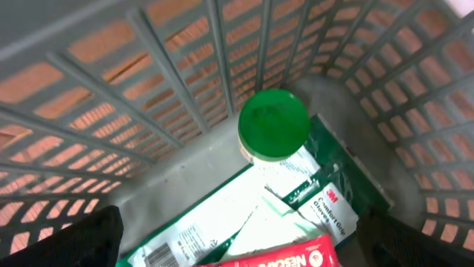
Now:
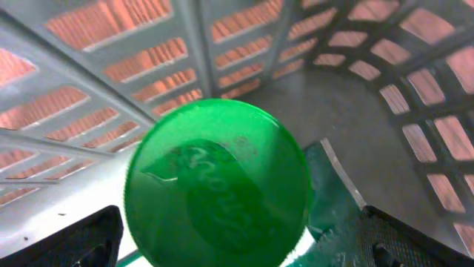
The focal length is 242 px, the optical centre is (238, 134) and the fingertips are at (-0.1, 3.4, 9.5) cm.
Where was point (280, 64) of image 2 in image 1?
[293, 64]
